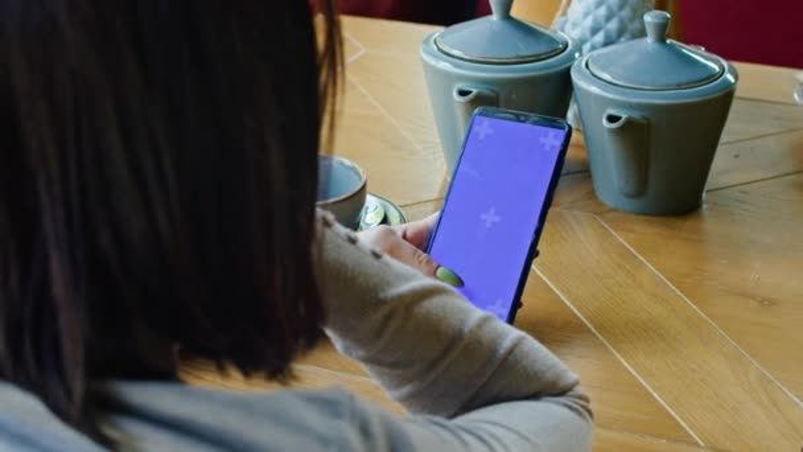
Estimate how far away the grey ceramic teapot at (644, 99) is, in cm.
166.7
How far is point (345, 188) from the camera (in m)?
1.623
